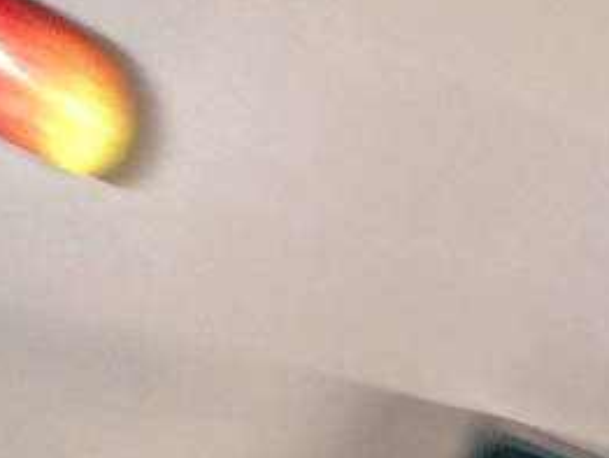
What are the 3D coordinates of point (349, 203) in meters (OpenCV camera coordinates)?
(0.023, -0.012, 0.445)

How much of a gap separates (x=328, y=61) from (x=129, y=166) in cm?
11.2

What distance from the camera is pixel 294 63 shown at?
45.1 centimetres

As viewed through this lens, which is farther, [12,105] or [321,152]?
[321,152]

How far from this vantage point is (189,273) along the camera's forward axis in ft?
1.498

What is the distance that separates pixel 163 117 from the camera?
1.509 feet

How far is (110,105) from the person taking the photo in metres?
0.427

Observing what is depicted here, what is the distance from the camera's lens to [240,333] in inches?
17.80

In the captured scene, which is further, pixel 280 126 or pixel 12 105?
pixel 280 126

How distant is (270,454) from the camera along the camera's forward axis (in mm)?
449

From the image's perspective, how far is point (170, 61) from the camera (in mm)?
460

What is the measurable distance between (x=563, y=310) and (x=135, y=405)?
0.716 ft

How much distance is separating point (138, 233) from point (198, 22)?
10.8 centimetres

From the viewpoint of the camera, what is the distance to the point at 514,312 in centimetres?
43.2

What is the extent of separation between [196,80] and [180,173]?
0.152 ft

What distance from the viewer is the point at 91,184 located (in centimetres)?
46.5

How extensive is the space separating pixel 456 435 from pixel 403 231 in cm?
10.4

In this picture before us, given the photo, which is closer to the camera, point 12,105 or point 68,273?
point 12,105

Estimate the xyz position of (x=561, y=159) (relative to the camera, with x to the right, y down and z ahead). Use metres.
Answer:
(0.125, -0.034, 0.431)

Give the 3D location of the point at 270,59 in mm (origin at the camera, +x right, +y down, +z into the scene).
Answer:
(-15, -83, 453)

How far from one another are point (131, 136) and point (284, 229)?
8.9 cm
